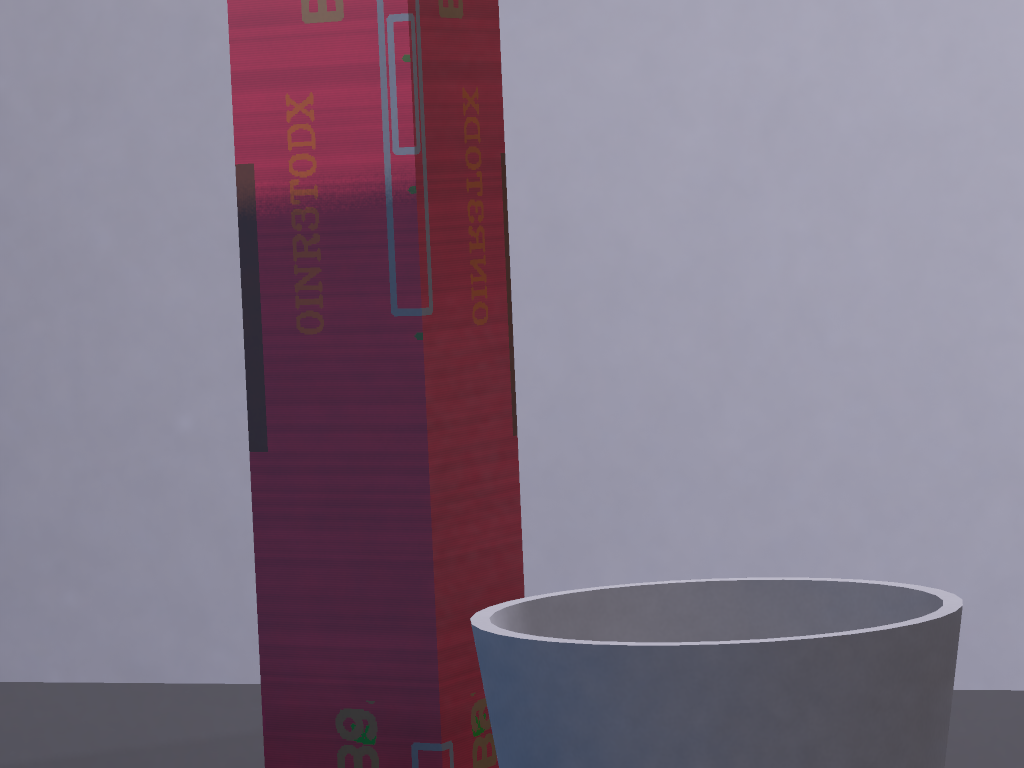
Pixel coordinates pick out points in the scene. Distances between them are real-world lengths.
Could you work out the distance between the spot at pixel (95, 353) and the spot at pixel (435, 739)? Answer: Somewhere around 2.728 m.
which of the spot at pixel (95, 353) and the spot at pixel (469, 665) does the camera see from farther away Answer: The spot at pixel (95, 353) sits farther back.
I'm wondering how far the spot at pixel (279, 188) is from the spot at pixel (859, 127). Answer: 2.374 m
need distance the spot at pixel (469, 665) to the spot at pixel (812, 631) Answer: Just about 0.174 m.
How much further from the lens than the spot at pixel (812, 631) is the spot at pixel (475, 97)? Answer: That's about 0.167 m.
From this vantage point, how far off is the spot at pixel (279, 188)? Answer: That's 0.709 m.
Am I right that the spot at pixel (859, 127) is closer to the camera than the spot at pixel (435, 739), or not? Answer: No
